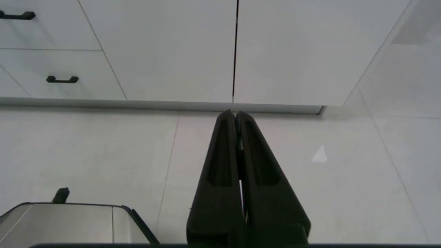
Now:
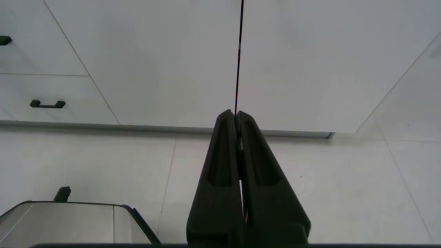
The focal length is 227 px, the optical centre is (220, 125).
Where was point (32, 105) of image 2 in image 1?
[48, 80]
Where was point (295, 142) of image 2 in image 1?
[288, 118]
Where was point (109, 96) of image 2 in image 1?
[119, 70]
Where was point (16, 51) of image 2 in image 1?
[38, 26]
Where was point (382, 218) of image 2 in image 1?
[366, 181]
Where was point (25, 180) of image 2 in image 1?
[39, 152]
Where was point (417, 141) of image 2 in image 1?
[400, 117]
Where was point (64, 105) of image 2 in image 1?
[77, 80]
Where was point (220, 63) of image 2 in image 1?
[219, 36]
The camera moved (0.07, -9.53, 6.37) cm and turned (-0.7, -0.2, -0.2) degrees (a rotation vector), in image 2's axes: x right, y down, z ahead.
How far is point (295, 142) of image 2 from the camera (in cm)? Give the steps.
Same point in image 1: (288, 118)
Lens distortion: small
Without the rotation = (288, 118) rotated by (0.7, 0.2, 0.2) degrees = (289, 115)
Parallax in y = 115 - 142 = -27 px
Pixels from centre = 115 - 125 = -10 px
Depth = (focal length * move down - pixels from centre * move ahead) / parallax = (227 * (-9.53) - (-10) * 6.37) / (-27) = (-2163.31 - (-63.7)) / (-27) = -2099.61 / (-27) = 77.8 cm
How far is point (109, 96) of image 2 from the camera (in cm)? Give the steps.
Same point in image 1: (119, 70)
Lens distortion: small
Without the rotation = (119, 70) rotated by (0.7, 0.2, 0.2) degrees = (120, 67)
Parallax in y = 67 - 96 = -29 px
Pixels from centre = 67 - 125 = -58 px
Depth = (focal length * move down - pixels from centre * move ahead) / parallax = (227 * (-9.53) - (-58) * 6.37) / (-29) = (-2163.31 - (-369.46)) / (-29) = -1793.85 / (-29) = 61.9 cm
